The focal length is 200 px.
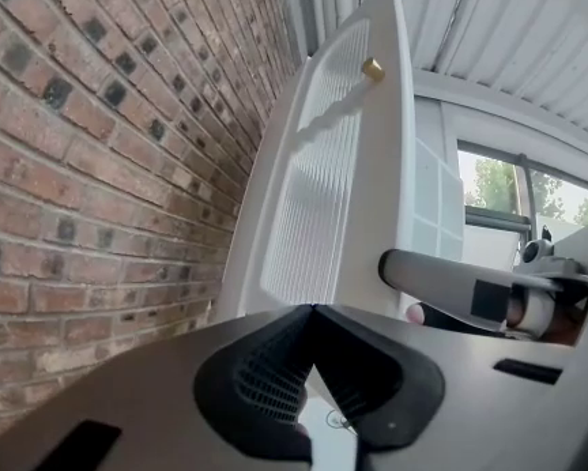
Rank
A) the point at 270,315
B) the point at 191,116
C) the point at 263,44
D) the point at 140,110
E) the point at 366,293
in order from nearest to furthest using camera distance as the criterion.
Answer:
the point at 270,315, the point at 366,293, the point at 140,110, the point at 191,116, the point at 263,44

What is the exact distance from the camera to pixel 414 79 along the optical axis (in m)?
1.09

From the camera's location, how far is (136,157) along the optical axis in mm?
335

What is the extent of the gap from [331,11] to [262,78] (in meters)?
0.55

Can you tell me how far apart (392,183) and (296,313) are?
4.60 inches

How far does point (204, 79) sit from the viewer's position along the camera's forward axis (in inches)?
16.59

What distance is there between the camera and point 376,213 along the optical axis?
0.500 ft

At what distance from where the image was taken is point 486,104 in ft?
3.17

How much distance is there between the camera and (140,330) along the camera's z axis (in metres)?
0.43

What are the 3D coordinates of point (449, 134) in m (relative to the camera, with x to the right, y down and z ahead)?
(1.108, -0.698, 1.105)

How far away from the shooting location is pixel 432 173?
2.444 feet

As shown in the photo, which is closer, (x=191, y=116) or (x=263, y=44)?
(x=191, y=116)

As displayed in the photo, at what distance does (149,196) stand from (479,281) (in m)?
0.52

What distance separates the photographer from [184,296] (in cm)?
57.6

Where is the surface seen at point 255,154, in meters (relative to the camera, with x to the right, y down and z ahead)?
(-0.163, -0.325, 0.792)

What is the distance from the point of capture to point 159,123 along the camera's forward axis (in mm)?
358

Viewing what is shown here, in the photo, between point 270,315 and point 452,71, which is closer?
point 270,315

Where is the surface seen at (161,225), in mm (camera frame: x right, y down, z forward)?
(-309, -16, 445)

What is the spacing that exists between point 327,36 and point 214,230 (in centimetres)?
115.3

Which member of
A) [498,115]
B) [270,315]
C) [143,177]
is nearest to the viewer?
[270,315]

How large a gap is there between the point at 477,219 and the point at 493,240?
11.59 inches

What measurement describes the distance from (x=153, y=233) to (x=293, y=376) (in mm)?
465
